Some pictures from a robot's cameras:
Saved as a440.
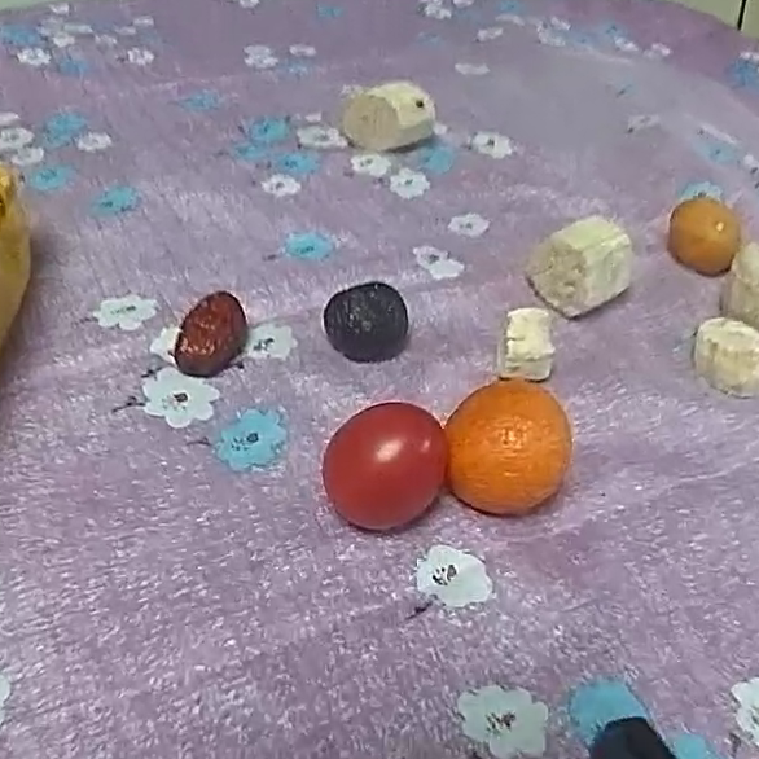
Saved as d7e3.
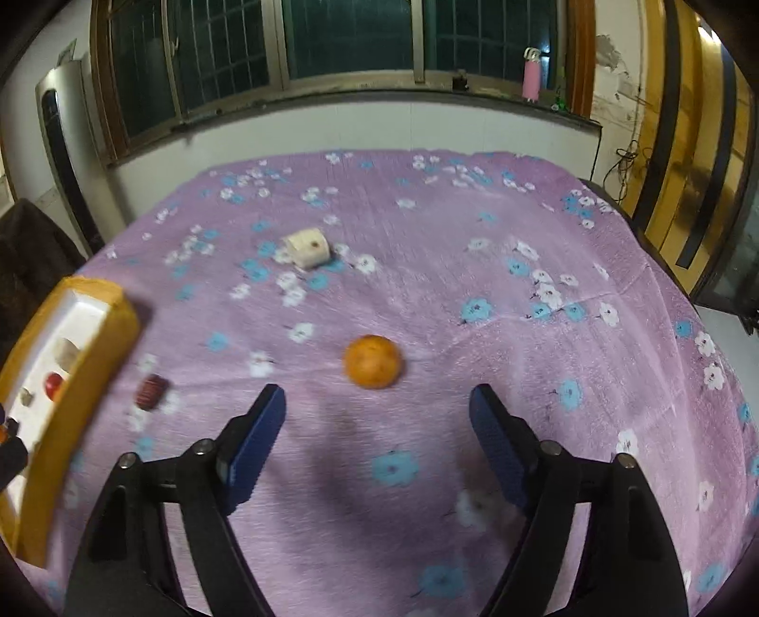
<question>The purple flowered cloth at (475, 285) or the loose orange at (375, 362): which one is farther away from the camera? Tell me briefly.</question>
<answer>The purple flowered cloth is more distant.</answer>
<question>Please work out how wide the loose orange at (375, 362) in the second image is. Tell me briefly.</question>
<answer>Probably around 1.4 inches.</answer>
